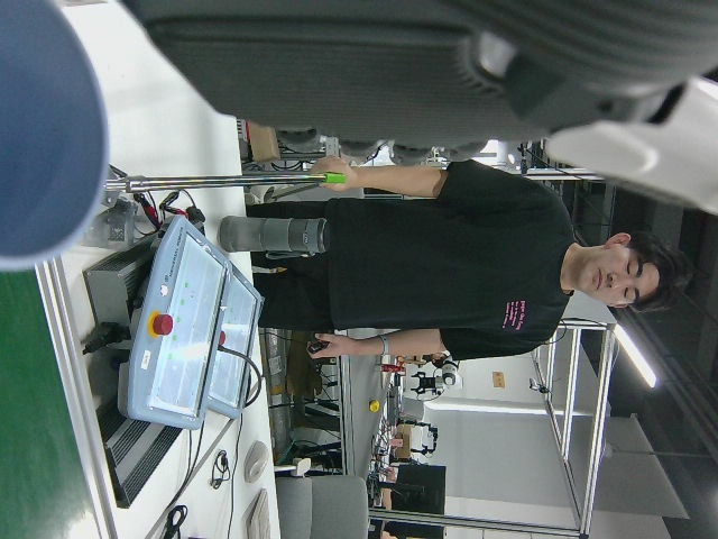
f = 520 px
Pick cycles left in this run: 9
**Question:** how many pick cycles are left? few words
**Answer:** 9 pick cycles

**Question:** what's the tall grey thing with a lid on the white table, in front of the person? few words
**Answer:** a grey tumbler or bottle

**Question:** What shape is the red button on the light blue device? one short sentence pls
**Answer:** The red button is round.

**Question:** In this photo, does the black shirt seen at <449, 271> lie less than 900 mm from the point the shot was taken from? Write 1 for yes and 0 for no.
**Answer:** 0

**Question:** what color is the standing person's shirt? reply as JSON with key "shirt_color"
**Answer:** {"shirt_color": "black"}

